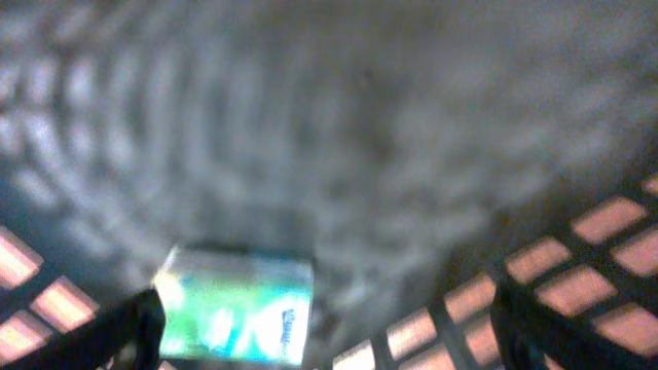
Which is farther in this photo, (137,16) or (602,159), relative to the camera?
(602,159)

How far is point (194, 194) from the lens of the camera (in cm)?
17.0

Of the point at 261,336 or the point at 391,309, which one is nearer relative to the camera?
the point at 261,336

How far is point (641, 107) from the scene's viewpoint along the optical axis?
159mm

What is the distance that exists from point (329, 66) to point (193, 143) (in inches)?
2.96

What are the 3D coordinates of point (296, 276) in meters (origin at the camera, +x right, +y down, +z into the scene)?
(-0.018, 0.047, 0.173)

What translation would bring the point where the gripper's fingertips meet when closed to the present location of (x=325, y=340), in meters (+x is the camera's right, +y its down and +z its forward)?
(-0.002, 0.058, 0.103)

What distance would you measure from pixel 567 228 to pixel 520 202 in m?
0.02

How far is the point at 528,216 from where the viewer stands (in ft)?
0.57

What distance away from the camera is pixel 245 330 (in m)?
0.16

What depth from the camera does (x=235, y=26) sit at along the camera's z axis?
0.482ft

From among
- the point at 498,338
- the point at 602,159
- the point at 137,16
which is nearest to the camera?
the point at 498,338

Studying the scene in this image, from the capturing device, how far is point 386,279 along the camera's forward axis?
0.610 ft

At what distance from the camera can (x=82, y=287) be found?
17.9 cm

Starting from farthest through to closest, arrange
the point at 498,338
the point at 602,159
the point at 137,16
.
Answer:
the point at 602,159, the point at 137,16, the point at 498,338

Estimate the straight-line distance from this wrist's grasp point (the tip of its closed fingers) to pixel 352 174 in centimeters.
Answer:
8.3

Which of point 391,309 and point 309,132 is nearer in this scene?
point 309,132

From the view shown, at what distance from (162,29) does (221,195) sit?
0.08 m

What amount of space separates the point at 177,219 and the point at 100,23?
0.10 m

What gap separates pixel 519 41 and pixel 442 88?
3.9 cm

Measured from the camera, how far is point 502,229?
0.581ft

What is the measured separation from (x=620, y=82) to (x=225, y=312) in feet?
0.71

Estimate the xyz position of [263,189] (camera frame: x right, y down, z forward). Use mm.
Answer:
(-34, 2, 170)

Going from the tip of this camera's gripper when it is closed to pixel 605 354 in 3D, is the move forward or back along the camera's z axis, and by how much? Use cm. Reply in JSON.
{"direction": "back", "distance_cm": 3.7}

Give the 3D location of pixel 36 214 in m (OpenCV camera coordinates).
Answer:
(-0.152, 0.015, 0.171)

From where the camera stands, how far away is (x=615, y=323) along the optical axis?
0.12 metres

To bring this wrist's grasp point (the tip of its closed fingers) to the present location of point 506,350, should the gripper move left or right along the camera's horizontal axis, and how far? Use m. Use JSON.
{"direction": "right", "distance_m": 0.048}
